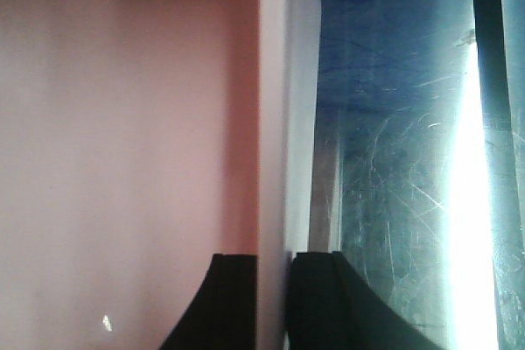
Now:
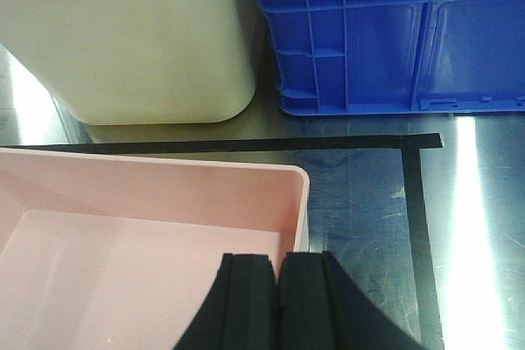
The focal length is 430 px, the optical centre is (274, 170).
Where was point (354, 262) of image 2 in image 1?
[396, 146]
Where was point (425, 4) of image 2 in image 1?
out of view
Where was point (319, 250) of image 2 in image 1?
[345, 131]
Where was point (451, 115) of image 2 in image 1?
out of view
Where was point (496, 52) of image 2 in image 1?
out of view
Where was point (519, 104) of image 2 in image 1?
out of view
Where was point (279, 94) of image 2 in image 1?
out of view
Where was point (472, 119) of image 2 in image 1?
out of view
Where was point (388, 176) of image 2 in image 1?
[449, 12]
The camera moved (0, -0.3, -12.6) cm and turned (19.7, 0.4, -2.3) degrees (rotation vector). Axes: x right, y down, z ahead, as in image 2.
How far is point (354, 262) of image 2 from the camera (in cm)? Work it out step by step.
Match in image 1: (396, 146)
Lens distortion: small
Without the rotation = (396, 146) rotated by (-19.7, -0.4, 2.3) degrees = (396, 302)
Shift in x = 396 − 354 = 42 px
Pixels from centre = 396 − 274 = 122 px
Depth = (focal length × move right − pixels from centre × move ahead) / shift = (430 × 0 − 122 × (-12.6)) / 42 = (0 − (-1537.2)) / 42 = 1537.2 / 42 = 36.6 cm
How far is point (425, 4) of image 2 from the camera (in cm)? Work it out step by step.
Match in image 1: out of view, so can't triangulate
Depth by eye ≈ 33.6 cm
